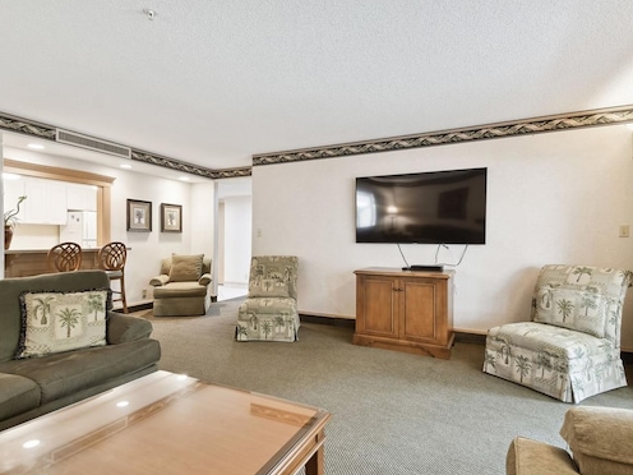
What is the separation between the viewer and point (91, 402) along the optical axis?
161cm

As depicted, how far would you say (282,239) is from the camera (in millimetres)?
4997

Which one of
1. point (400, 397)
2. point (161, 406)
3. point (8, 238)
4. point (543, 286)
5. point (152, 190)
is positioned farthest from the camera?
point (152, 190)

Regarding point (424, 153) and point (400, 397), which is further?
point (424, 153)

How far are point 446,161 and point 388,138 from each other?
73 centimetres

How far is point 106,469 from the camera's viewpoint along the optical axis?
1140mm

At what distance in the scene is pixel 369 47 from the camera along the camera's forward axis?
2.28 meters

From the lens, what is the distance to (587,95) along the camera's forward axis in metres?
3.13

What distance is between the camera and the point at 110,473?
1.12 meters

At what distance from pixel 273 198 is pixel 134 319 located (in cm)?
283

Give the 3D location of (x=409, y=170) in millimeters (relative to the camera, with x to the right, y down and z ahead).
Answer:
(1083, -795, 4282)

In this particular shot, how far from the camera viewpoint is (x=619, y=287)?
2950 mm

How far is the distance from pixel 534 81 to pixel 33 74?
378cm

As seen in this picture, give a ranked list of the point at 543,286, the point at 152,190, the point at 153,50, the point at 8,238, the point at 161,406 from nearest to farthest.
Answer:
the point at 161,406 → the point at 153,50 → the point at 543,286 → the point at 8,238 → the point at 152,190

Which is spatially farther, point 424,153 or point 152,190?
point 152,190

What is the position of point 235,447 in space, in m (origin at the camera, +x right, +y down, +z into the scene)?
(-0.30, 0.76, 1.29)

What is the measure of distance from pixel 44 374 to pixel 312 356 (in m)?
2.19

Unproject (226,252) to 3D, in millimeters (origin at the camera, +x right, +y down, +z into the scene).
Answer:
(-2227, 358, 8635)

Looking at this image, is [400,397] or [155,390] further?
[400,397]

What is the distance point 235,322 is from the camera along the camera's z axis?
4802mm

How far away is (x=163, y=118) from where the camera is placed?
138 inches

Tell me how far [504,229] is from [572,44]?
6.43 ft

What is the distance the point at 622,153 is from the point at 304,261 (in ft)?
11.4
